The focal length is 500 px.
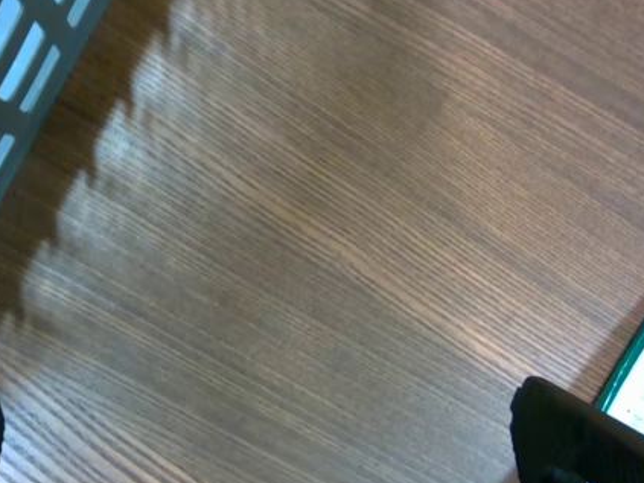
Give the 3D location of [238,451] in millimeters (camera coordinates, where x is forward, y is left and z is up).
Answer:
(238, 41, -102)

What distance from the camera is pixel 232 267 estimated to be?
0.24m

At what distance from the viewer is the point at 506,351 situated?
26.1cm

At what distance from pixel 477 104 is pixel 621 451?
21.6cm

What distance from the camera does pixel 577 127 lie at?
266 mm

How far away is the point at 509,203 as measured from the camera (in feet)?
0.85

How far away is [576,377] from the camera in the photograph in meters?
0.27

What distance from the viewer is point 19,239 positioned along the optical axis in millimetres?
220

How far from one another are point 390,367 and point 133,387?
12.6cm

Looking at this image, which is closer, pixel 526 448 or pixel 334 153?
pixel 526 448

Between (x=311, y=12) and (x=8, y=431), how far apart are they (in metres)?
0.22

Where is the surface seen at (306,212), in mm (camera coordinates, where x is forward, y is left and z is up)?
(243, 8, 14)

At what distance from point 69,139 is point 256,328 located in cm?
12.9

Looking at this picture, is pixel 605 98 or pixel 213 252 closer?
pixel 213 252

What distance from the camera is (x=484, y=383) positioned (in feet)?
0.85

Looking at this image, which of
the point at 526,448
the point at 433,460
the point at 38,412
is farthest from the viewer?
the point at 433,460

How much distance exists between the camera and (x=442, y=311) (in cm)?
25.5

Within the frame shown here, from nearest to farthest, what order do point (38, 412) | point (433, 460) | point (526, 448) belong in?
point (526, 448) → point (38, 412) → point (433, 460)

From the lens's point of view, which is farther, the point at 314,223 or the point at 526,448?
the point at 314,223

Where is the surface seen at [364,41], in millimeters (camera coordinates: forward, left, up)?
(248, -20, 99)

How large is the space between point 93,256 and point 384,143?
0.500 ft

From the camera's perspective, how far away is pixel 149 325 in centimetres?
23.1

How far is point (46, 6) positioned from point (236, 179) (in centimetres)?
10.7
